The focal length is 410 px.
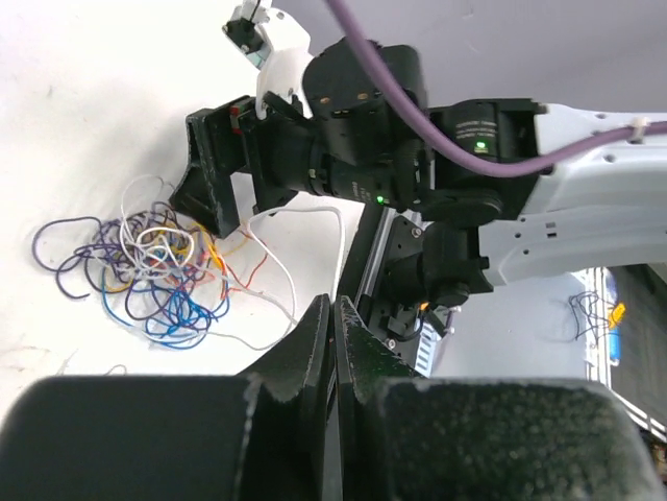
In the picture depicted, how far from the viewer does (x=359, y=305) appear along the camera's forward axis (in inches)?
19.46

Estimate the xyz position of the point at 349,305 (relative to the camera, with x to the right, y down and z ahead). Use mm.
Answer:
(4, 16, 134)

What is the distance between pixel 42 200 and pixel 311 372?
1.194ft

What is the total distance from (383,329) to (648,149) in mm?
323

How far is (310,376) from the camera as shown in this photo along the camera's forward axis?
0.253 feet

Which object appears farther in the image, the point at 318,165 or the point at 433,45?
the point at 433,45

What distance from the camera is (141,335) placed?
0.355m

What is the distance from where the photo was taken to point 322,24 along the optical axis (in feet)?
1.941

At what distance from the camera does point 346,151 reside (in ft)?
0.844

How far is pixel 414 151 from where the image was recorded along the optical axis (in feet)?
0.835

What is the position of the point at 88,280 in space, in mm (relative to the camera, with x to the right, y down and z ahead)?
(-210, 20, 344)

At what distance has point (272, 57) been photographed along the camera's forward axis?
0.282 metres

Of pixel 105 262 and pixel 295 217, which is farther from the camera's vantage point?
pixel 295 217

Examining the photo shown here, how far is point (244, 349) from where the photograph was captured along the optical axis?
1.325ft

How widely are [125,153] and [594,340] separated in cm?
85.4

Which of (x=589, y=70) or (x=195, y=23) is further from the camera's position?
(x=589, y=70)

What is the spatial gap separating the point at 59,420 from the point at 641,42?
0.680 metres
